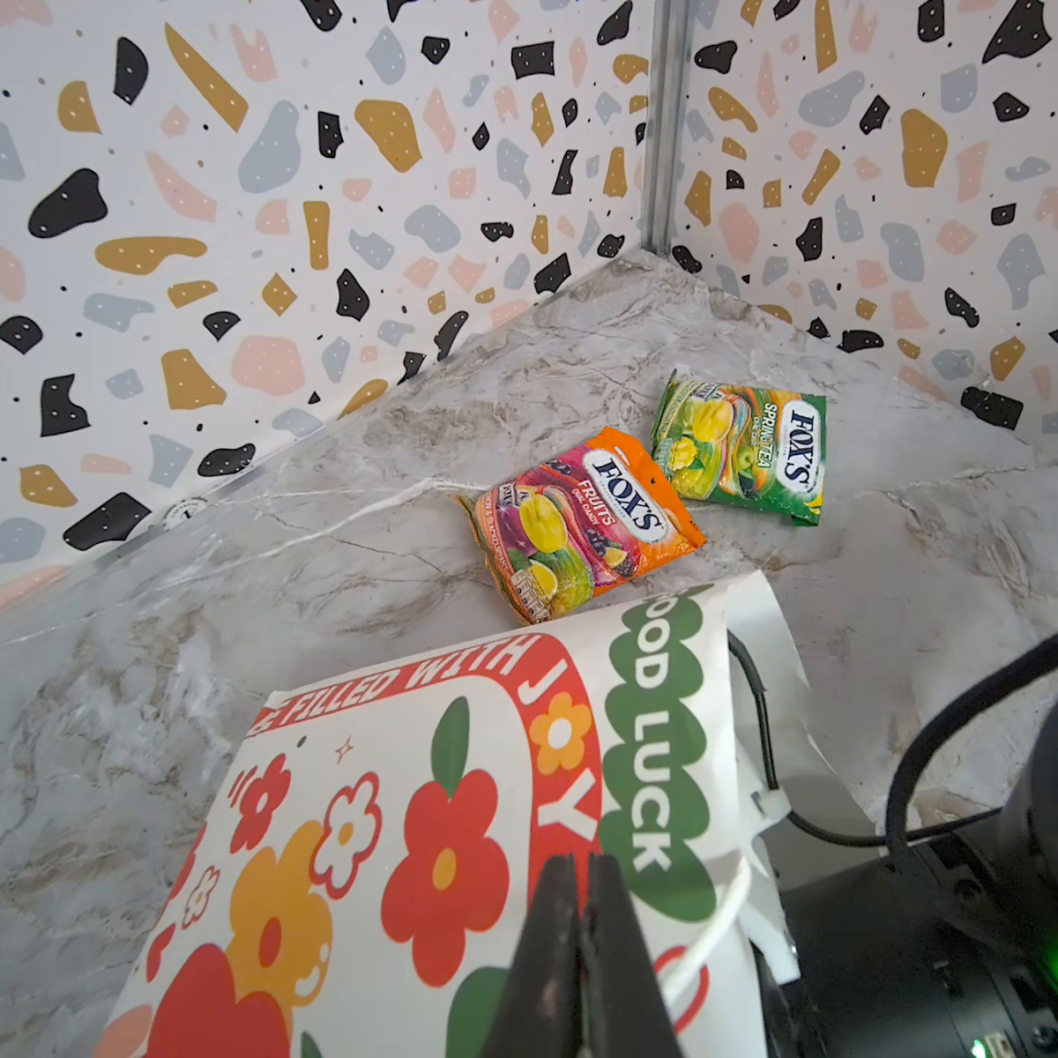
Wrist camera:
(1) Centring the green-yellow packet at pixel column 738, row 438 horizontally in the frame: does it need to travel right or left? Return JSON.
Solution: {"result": "left"}
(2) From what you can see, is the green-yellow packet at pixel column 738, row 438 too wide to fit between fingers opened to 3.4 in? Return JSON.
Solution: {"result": true}
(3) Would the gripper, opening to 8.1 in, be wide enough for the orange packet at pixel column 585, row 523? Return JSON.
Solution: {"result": true}
